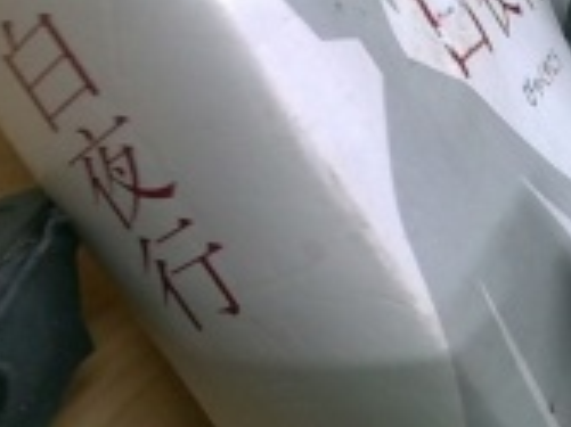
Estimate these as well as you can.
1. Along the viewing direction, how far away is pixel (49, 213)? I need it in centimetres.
8.3 cm
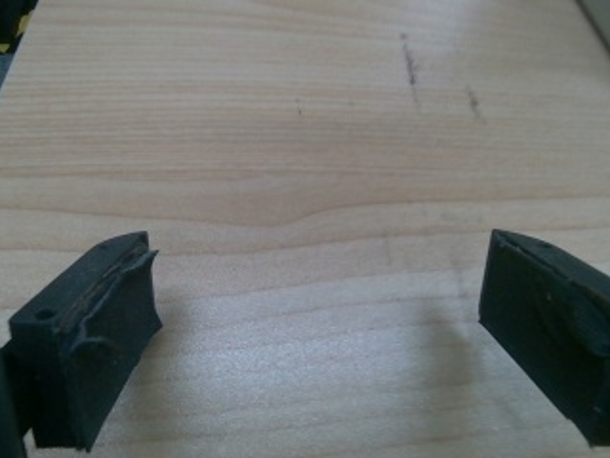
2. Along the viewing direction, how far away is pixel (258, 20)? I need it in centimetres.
16.8 cm
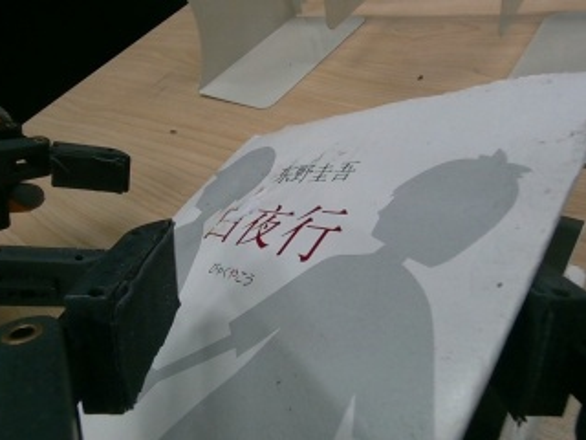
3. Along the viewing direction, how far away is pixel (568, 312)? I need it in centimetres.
6.5 cm
